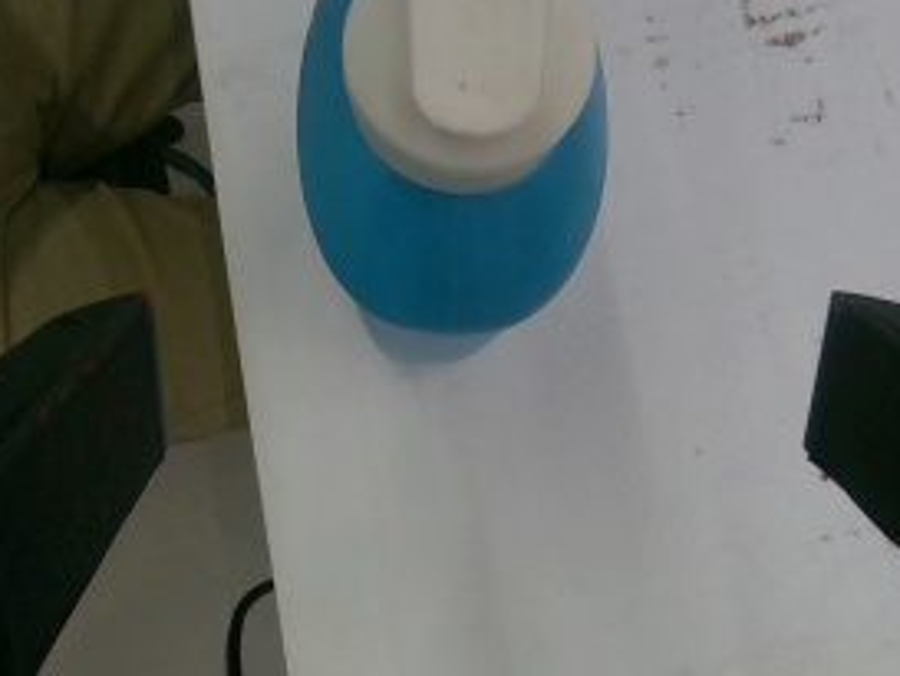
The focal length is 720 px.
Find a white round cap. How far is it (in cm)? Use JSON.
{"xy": [469, 47], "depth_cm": 8.2}
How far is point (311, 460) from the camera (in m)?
0.269
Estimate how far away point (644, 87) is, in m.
0.290
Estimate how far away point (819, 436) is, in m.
0.096
